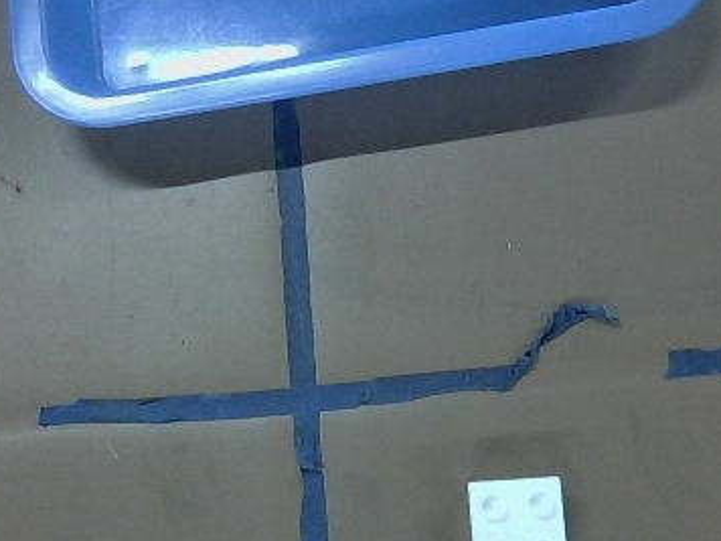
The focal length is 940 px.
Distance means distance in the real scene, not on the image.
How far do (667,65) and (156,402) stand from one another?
9.27 inches

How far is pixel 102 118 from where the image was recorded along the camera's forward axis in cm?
35.1

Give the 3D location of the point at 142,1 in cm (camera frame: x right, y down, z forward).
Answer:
(-8.9, -11.1, 39.6)

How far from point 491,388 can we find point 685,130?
0.408ft

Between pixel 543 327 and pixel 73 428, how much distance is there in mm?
182

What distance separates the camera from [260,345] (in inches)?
14.07

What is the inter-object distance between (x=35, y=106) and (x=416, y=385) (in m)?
0.194

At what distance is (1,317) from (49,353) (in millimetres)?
25

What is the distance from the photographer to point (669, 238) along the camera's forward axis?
0.348 m

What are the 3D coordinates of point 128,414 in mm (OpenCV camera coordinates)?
(-88, 55, 357)

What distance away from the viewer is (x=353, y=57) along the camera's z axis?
0.345 meters

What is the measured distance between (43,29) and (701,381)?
28.0cm

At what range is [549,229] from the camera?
354mm

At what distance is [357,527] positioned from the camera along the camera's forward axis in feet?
1.107

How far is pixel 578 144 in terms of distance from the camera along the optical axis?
360mm

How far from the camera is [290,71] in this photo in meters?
0.346

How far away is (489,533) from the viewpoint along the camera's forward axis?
0.312m

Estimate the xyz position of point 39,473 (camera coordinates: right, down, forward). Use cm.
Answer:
(-12.1, 7.7, 35.6)

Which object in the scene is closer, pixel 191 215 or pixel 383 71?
pixel 383 71

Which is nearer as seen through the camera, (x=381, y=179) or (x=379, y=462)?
(x=379, y=462)
